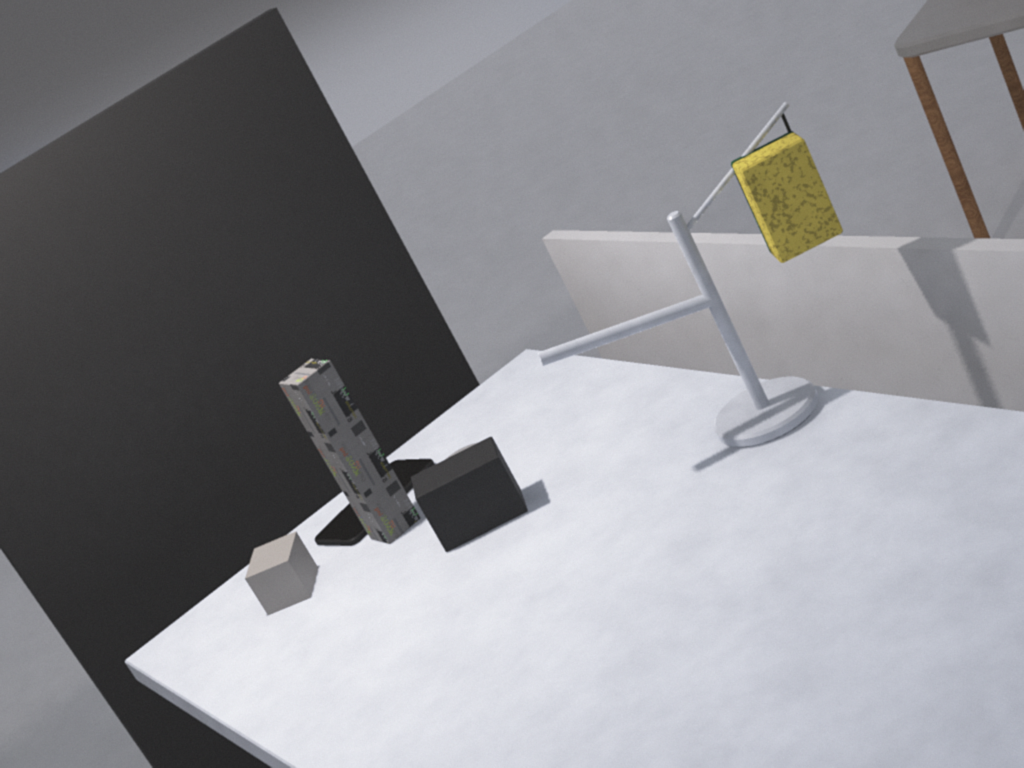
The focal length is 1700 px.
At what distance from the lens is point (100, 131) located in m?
1.994

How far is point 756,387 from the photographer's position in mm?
1644

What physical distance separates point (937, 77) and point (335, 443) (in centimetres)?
292.1

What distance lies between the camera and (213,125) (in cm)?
207.0

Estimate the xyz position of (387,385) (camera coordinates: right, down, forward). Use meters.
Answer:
(-0.163, 0.002, 2.231)

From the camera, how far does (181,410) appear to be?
207.9 cm

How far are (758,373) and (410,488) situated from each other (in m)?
0.414

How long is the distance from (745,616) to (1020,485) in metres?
0.244

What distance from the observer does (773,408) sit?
5.393ft

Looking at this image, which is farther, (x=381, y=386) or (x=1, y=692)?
(x=1, y=692)

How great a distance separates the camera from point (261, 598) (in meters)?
1.784

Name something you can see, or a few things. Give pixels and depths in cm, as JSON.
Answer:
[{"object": "sponge", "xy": [787, 196], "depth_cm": 155.3}]

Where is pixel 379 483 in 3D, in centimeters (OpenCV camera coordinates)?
(-14.0, 10.5, 179.4)

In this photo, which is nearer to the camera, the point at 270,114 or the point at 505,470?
the point at 505,470

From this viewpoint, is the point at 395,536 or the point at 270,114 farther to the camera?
the point at 270,114

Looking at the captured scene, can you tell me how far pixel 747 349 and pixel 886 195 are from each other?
1.967m

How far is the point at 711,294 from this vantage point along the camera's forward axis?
5.264ft

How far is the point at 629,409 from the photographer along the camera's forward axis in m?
1.824
